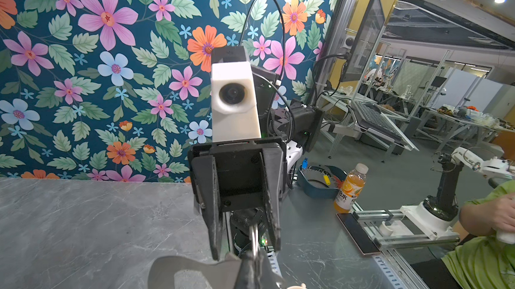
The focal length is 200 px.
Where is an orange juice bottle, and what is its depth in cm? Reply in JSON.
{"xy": [354, 183], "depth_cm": 73.5}
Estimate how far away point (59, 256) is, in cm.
44.6
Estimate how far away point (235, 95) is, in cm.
16.4
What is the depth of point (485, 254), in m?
0.704
